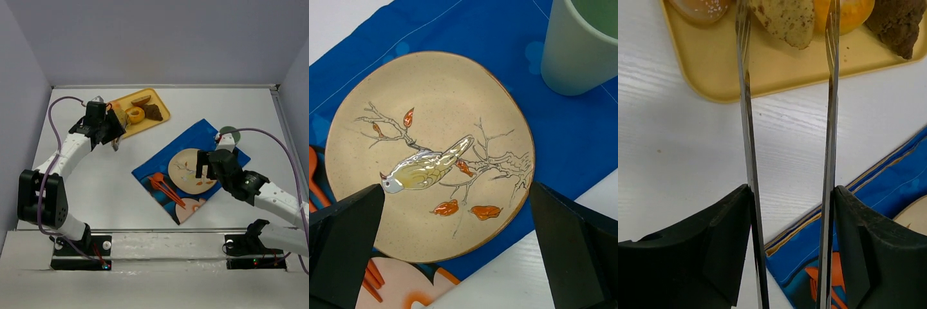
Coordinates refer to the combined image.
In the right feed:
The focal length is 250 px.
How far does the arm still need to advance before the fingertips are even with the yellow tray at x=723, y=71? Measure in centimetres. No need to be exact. 12
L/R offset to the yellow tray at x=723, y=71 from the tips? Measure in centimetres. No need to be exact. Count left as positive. 7
